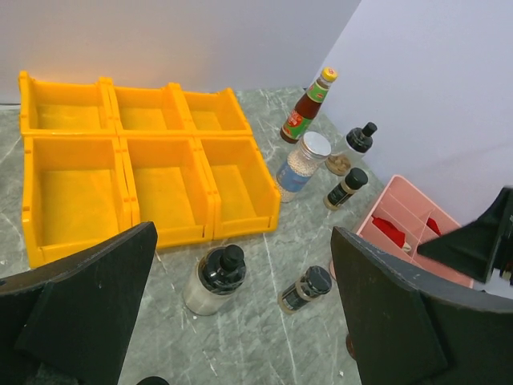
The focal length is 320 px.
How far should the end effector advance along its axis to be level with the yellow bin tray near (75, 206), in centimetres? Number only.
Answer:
20.1
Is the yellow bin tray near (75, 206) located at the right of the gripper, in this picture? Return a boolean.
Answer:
false
